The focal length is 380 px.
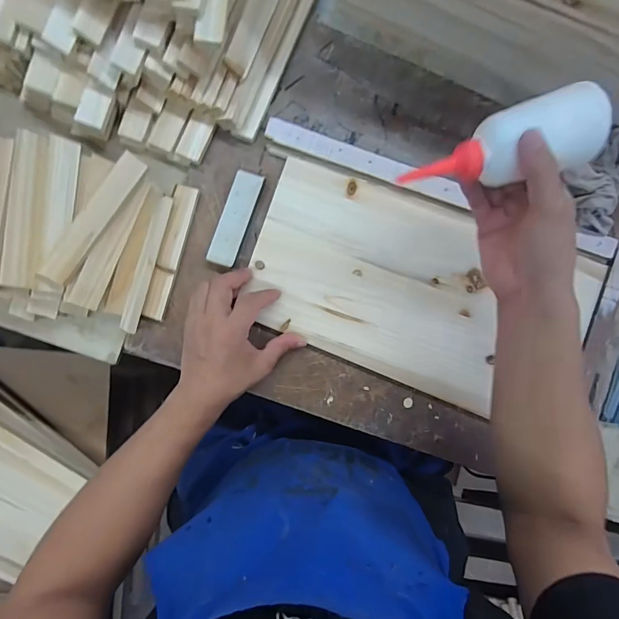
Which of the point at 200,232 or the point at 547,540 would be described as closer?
the point at 547,540

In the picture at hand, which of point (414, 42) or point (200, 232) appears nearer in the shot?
point (200, 232)

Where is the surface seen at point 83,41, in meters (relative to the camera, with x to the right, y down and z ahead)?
(-0.235, -0.274, 0.435)

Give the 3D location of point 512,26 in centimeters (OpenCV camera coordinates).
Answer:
(23.3, -31.8, 47.1)

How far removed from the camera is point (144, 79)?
1.470ft

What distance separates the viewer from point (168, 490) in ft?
1.23

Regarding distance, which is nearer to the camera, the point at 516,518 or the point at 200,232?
the point at 516,518

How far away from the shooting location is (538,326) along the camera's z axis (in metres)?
0.33

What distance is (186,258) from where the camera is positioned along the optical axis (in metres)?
0.46

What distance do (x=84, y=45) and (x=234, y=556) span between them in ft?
1.72

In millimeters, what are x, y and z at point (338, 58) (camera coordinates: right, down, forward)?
(36, -301, 501)

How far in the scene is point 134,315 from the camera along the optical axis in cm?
43.0

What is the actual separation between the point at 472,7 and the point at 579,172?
0.23 m

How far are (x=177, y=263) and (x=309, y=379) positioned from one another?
0.21 metres

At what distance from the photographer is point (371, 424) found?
456mm

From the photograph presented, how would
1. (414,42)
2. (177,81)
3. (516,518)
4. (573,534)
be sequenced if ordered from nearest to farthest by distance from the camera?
(573,534), (516,518), (177,81), (414,42)

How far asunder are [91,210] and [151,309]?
11.7 cm

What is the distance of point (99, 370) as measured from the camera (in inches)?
28.17

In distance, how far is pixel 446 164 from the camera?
330mm

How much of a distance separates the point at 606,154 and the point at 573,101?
0.24 m

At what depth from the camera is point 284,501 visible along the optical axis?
340 mm

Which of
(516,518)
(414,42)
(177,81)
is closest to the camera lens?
(516,518)

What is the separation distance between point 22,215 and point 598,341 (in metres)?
0.69
